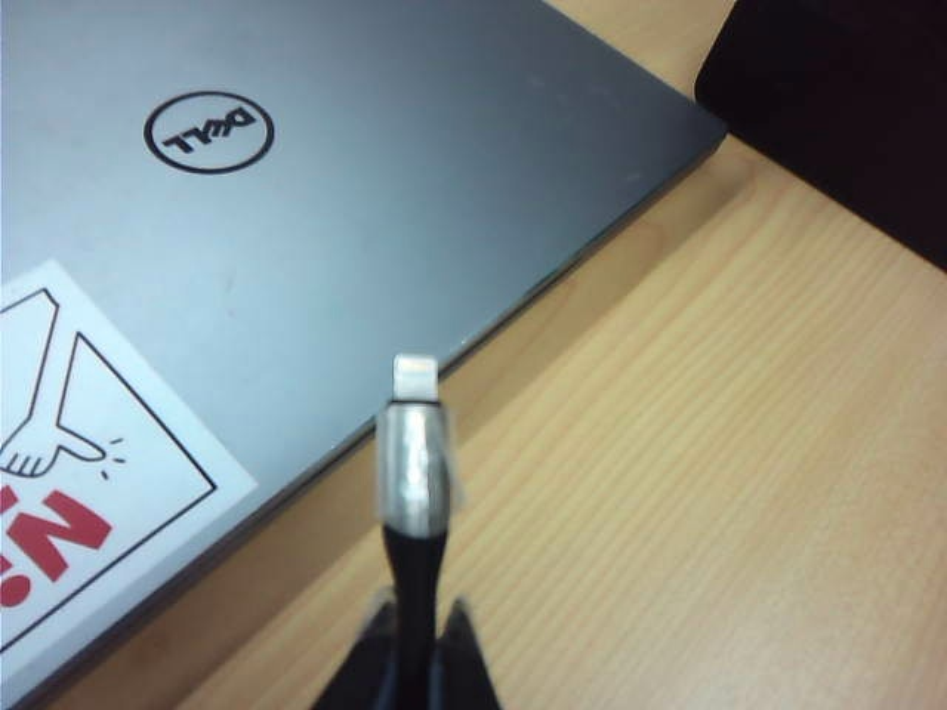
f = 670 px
1. Moving forward 10cm along where it's aimed, does the hand stay short of the laptop at x=264, y=198? True or false?
true
2. image from the wrist: is it up or down to get on the laptop at x=264, y=198
up
3. What's the lateral misalignment of the laptop at x=264, y=198 relative to the jaws, in centimeters? Just the number. Count left as positive.
6.2
4. How far sideways must you move the gripper to be aligned with the white red-lettered sticker at x=113, y=472, in centimeters? Just the number. Count left as positive.
7.9
5. How far forward must the end effector still travel before its fingertips draw level with the white red-lettered sticker at x=113, y=472, in centimeters? Just the number.
6.1
